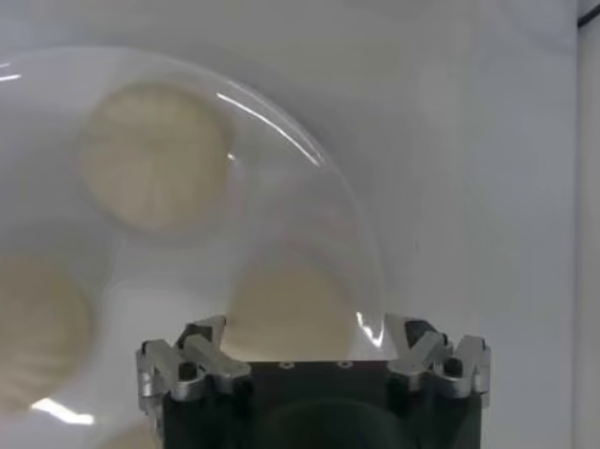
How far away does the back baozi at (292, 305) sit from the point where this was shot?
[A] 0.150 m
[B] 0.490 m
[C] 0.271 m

[C]

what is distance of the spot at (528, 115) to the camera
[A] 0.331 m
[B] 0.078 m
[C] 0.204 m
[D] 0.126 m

[A]

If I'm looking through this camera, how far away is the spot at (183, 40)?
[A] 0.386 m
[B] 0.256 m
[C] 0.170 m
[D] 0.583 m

[B]

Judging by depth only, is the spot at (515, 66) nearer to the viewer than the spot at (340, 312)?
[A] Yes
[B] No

[B]

